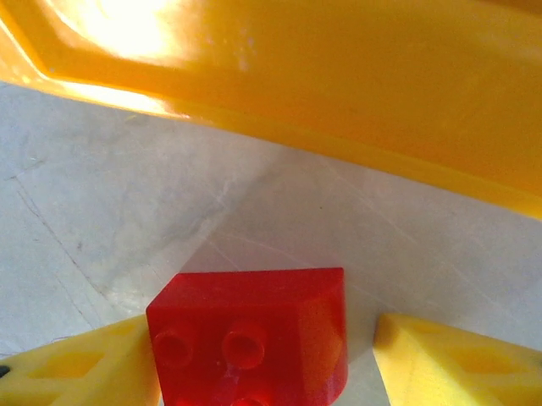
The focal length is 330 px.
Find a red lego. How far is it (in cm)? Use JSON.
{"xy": [241, 338], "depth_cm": 7.3}
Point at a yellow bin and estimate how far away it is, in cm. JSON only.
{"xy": [420, 90], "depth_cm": 4.2}
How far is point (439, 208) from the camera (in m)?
0.082
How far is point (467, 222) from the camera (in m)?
0.082
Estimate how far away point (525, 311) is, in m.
0.086
